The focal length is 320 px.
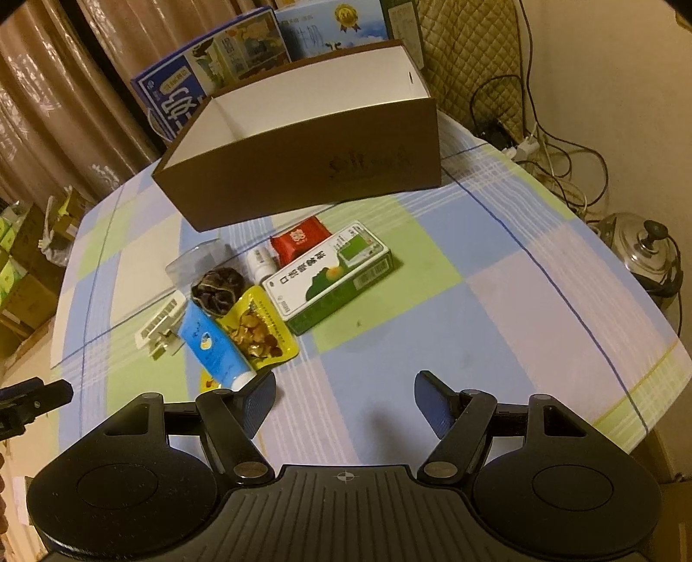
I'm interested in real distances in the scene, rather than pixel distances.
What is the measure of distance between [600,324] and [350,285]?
9.35 inches

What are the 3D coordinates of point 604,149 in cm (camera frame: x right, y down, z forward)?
(63.6, -36.8, 53.6)

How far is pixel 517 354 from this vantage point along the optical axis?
9.34 inches

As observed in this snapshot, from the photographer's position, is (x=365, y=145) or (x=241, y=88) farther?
(x=241, y=88)

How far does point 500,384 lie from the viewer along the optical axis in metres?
0.230

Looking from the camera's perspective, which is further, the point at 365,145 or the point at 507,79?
the point at 507,79

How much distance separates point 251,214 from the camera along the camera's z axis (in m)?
0.404

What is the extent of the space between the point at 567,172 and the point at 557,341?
30.29 inches

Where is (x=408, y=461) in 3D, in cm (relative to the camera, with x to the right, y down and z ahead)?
(4.7, 12.1, 21.9)

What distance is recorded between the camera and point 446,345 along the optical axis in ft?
0.853

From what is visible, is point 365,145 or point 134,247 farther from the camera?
point 134,247

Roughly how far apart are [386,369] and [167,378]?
0.798 feet

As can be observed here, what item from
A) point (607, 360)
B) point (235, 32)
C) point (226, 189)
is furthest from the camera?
point (235, 32)

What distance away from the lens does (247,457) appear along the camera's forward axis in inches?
2.45

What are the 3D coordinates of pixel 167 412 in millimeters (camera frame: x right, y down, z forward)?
(-51, 33, 79)

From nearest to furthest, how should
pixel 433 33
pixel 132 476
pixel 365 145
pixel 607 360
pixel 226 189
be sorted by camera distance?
1. pixel 132 476
2. pixel 607 360
3. pixel 365 145
4. pixel 226 189
5. pixel 433 33

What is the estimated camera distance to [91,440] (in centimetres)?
5.4

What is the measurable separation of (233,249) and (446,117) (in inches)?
14.72

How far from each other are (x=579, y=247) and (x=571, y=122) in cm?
64.0

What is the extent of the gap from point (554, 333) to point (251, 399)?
0.814ft

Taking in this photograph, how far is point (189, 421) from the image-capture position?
83 millimetres

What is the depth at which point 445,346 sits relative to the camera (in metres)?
0.260

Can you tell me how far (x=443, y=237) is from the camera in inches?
12.55
